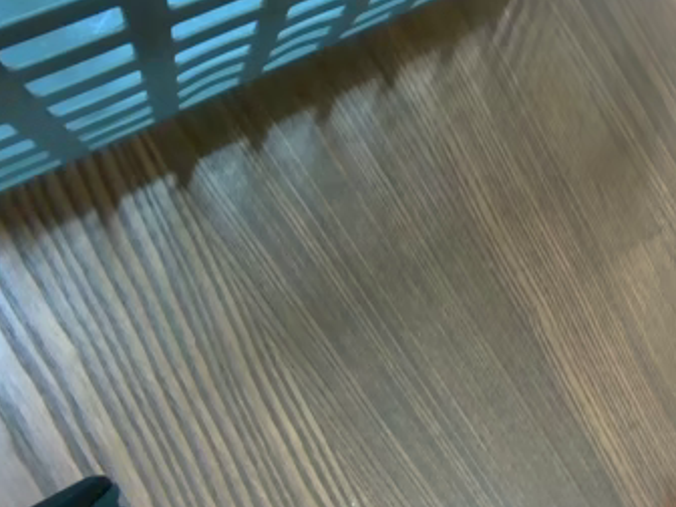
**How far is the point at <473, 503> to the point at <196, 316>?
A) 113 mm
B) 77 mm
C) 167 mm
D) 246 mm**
C

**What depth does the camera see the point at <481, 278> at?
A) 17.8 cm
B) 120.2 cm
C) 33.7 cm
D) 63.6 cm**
C

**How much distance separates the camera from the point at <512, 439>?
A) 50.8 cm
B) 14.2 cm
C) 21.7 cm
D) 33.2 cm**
D

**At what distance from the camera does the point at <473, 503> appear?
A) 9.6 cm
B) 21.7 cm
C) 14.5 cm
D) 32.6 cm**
D

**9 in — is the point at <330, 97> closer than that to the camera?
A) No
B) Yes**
A

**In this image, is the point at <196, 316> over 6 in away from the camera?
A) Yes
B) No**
A

